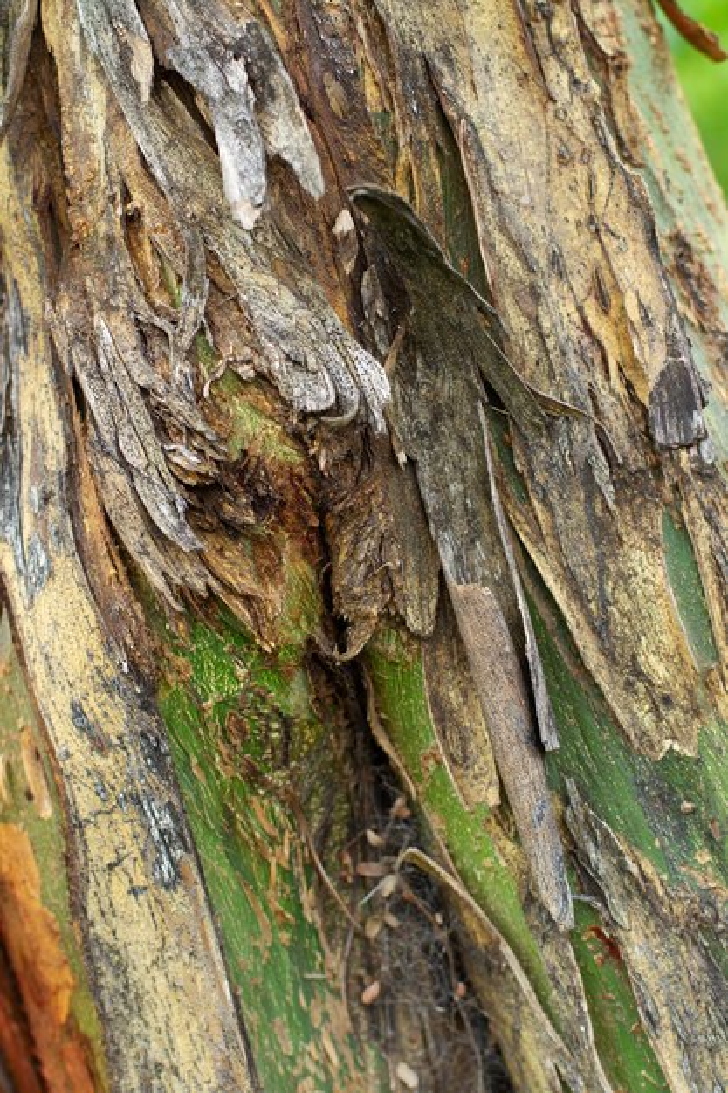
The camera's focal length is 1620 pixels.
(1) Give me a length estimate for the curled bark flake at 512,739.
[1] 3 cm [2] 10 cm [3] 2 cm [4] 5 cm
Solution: [2] 10 cm
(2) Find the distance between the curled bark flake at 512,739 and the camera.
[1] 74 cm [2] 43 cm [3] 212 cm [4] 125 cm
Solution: [2] 43 cm
